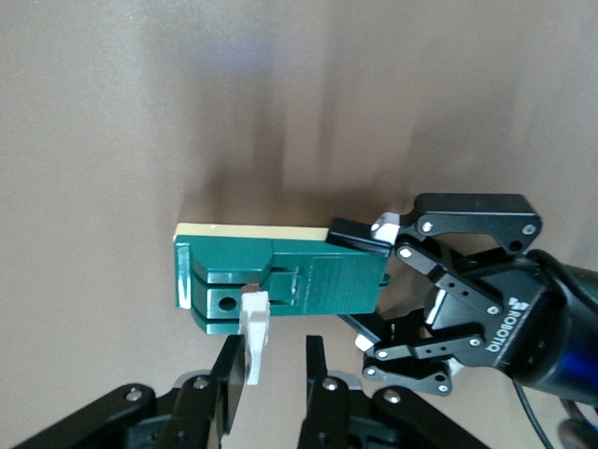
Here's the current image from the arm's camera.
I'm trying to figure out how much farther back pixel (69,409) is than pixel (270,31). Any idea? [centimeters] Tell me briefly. Around 7.5 cm deeper.
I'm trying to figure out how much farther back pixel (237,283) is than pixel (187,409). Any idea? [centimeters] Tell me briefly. Around 7.8 cm deeper.
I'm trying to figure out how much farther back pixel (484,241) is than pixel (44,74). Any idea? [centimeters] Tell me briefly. Around 8.0 cm deeper.
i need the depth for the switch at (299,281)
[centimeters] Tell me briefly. About 20.2 cm.
